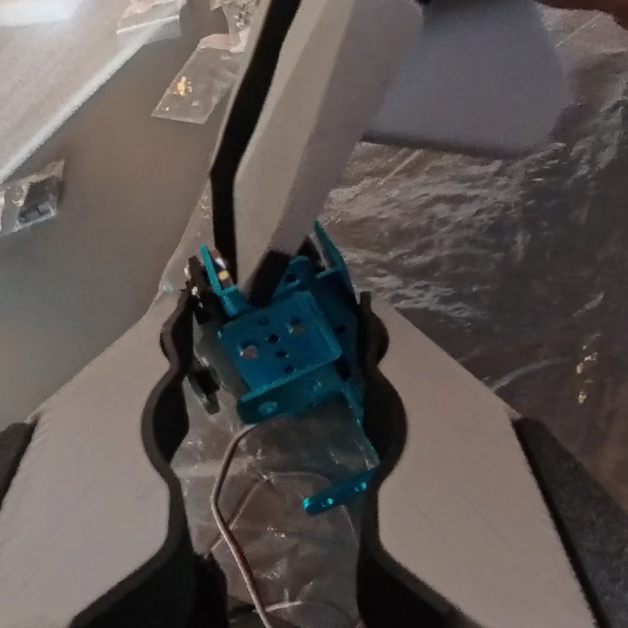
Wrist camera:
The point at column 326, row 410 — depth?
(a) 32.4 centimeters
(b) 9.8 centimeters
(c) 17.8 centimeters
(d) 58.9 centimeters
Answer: (c)
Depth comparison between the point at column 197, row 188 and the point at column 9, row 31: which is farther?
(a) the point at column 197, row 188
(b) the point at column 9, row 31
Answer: (b)
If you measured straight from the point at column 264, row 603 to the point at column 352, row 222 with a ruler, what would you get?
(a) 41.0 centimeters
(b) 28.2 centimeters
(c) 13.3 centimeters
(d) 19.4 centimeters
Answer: (c)
